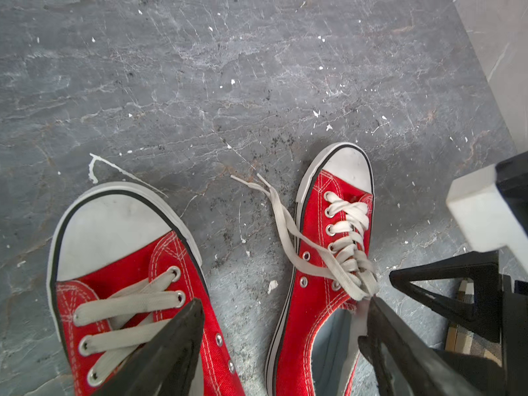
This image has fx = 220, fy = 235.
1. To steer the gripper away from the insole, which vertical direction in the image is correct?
Up
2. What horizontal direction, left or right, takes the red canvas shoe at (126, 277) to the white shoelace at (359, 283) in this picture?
Right
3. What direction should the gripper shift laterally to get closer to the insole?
Right
